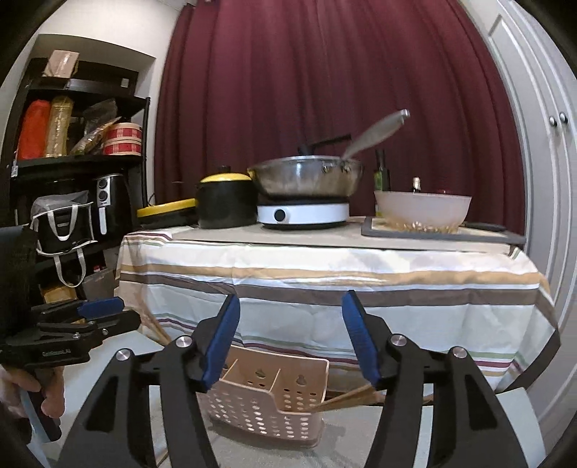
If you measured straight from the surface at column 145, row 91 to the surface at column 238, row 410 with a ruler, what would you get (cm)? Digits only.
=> 154.2
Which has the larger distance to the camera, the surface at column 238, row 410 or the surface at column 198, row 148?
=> surface at column 198, row 148
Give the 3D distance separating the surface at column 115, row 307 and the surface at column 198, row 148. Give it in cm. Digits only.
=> 104.7
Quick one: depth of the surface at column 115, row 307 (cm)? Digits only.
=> 17.5
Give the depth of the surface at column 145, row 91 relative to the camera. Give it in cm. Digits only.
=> 87.9
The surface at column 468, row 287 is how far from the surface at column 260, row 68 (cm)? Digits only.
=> 115.2
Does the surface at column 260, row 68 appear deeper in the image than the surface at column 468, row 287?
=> yes
